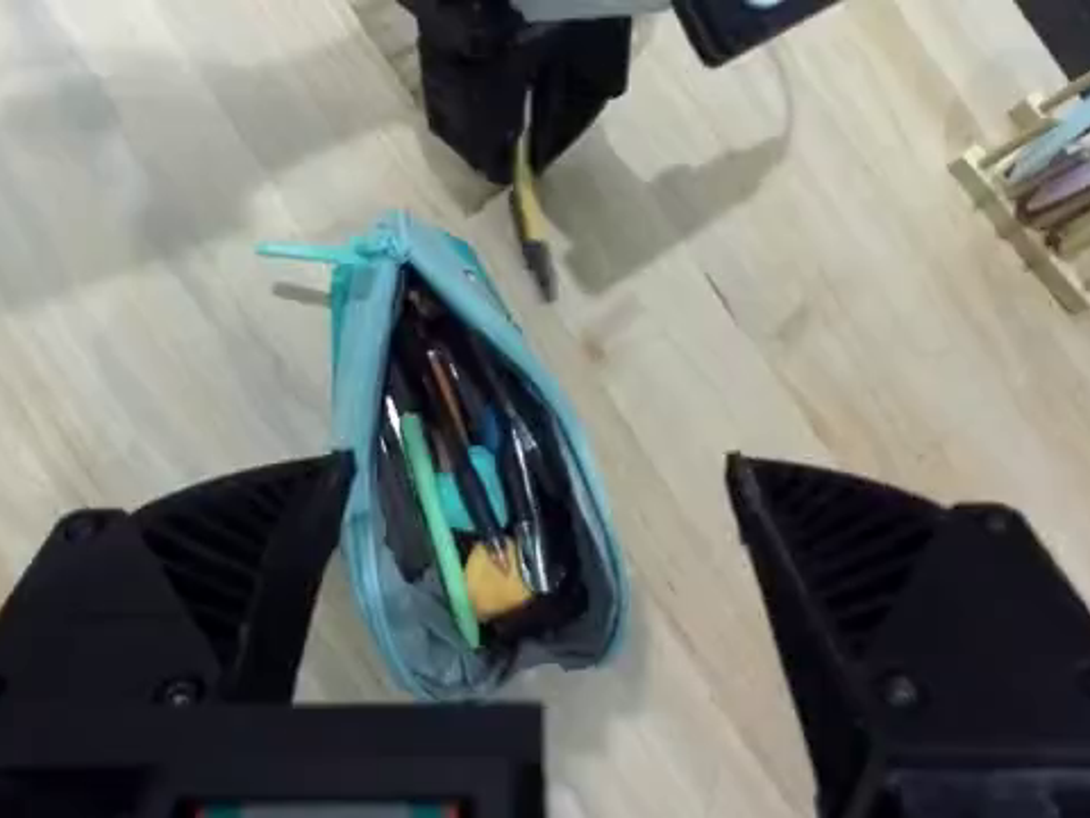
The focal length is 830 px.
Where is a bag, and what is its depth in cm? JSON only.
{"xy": [389, 294], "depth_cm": 34.8}
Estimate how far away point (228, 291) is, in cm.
42.2
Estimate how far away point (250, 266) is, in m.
0.426
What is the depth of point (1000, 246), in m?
0.533
